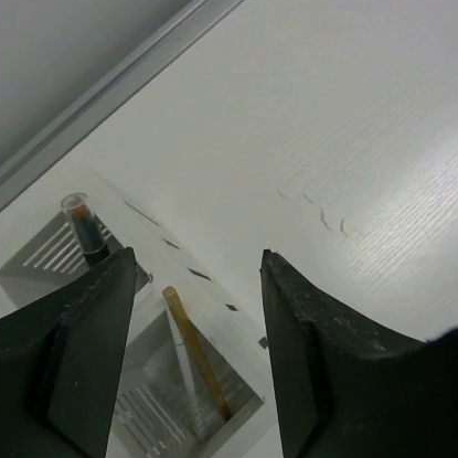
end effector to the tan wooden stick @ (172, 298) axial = 3.5 centimetres
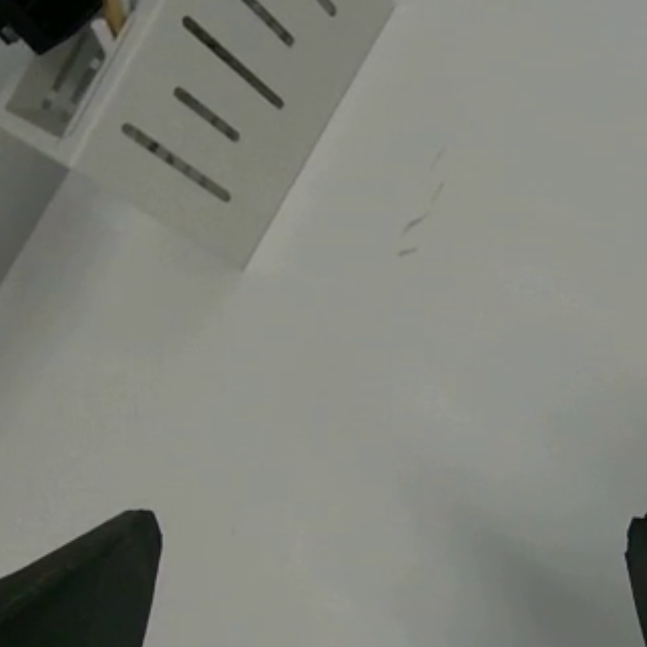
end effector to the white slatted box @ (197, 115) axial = 32.0 centimetres
